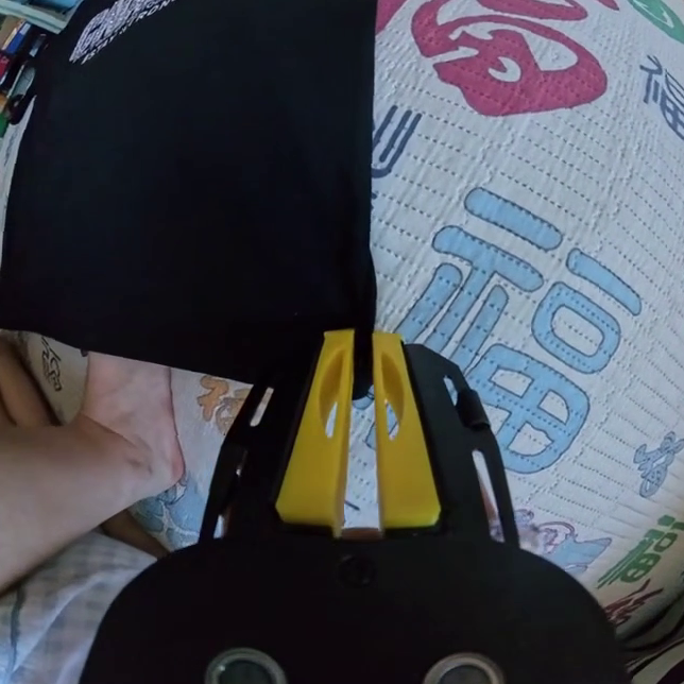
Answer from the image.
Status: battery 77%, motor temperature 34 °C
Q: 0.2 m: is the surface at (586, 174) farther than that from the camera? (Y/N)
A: N
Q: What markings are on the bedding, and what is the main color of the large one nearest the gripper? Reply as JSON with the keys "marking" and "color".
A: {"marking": "Chinese characters", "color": "light blue"}
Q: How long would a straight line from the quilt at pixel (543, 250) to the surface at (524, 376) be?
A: approximately 0.062 m
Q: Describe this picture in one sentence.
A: A gripper with yellow fingers is at the edge of a piece of black fabric on a white quilt printed with colorful Chinese characters, with a person's bare foot and leg at the left.
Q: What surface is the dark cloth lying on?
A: A white quilted bedcover
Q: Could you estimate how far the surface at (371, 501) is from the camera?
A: approximately 0.165 m
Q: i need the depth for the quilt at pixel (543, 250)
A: approximately 0.116 m
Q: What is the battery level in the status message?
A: 77%
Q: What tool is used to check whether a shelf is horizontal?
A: A spirit level
